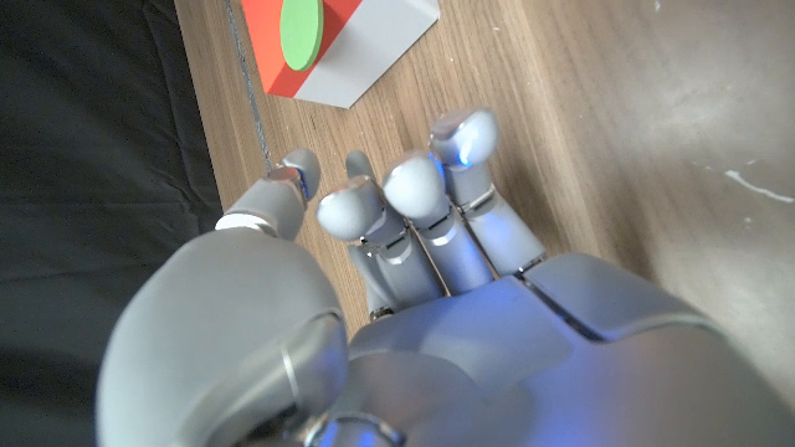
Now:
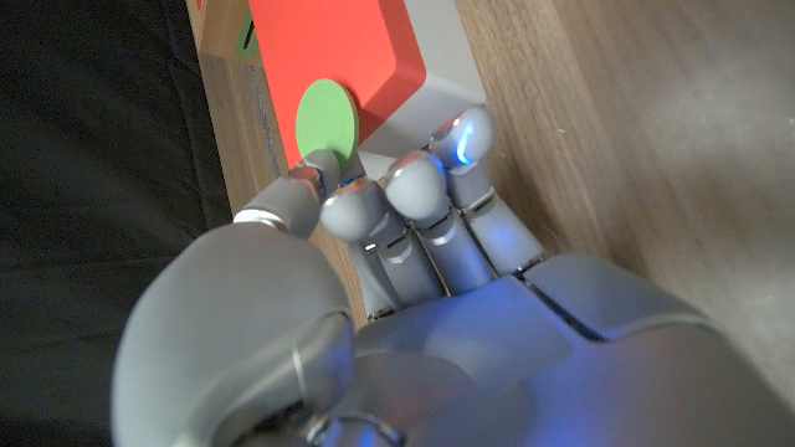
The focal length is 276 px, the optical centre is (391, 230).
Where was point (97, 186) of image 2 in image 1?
[73, 129]
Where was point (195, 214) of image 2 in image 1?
[176, 164]
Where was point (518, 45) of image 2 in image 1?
out of view
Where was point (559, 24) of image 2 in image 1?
out of view
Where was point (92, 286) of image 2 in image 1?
[72, 225]
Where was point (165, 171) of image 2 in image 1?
[144, 119]
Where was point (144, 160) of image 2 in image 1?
[121, 107]
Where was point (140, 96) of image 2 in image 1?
[115, 40]
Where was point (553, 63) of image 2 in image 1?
out of view
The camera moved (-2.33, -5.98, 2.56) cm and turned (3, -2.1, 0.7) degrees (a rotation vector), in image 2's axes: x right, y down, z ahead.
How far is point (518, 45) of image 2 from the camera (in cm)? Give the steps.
In image 1: out of view, so can't triangulate
Depth ≈ 15.8 cm
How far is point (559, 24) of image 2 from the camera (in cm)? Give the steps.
In image 1: out of view, so can't triangulate
Depth ≈ 14.4 cm
